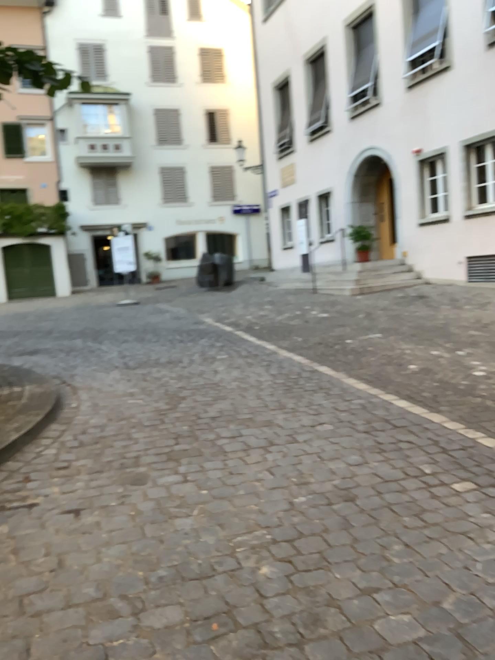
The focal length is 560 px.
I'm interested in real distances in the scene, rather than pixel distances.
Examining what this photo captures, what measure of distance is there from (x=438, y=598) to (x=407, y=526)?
0.55 metres

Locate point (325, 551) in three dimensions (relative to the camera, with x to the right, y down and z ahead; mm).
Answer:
(343, 1000, 2424)

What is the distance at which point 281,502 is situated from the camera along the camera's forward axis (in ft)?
9.48

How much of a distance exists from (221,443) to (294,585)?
1.66m

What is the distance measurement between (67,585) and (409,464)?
2104mm

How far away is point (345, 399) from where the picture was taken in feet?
15.9

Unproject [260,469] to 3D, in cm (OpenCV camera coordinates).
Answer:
(8, 88, 333)

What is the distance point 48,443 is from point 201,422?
1.10 meters

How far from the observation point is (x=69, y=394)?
195 inches

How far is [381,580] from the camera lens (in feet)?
7.27

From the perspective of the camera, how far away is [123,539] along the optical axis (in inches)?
99.9

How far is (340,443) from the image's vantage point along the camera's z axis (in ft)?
12.4

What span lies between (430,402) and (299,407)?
3.71 feet

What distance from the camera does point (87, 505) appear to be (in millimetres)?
2877

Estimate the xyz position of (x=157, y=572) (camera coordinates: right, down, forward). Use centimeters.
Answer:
(-37, 103, 228)

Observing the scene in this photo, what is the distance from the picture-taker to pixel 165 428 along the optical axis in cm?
413

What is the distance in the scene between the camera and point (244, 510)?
2.81 meters
